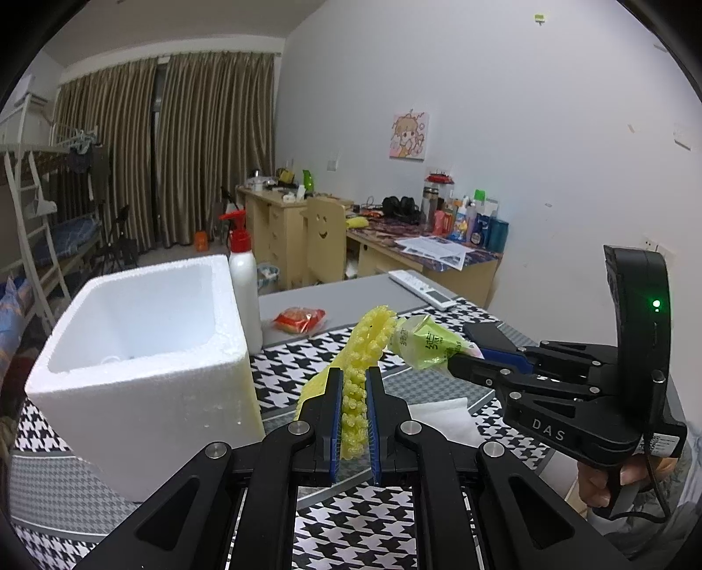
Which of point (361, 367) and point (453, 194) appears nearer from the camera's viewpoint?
point (361, 367)

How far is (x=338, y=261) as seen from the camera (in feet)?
3.882

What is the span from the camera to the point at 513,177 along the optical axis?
95.9 centimetres

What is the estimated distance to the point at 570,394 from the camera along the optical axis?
0.106 meters

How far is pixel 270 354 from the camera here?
14.85 inches

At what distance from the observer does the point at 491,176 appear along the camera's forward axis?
1048 mm

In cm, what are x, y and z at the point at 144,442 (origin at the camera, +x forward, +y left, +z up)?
(12.0, 13.7, -9.0)

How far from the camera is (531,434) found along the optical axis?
10.5cm

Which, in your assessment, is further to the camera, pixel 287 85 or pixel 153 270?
pixel 287 85

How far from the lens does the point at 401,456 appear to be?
0.071 metres

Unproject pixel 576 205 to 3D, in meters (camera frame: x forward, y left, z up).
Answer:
(0.754, -0.896, 0.402)

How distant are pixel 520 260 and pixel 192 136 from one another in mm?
3725

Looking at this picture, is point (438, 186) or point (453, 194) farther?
point (453, 194)

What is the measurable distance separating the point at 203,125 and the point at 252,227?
1.808 meters

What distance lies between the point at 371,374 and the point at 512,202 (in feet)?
4.057

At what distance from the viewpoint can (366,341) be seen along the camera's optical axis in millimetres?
144

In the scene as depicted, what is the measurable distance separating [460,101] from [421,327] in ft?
4.748

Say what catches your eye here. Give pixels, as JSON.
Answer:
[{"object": "yellow foam net sleeve", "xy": [358, 373]}]
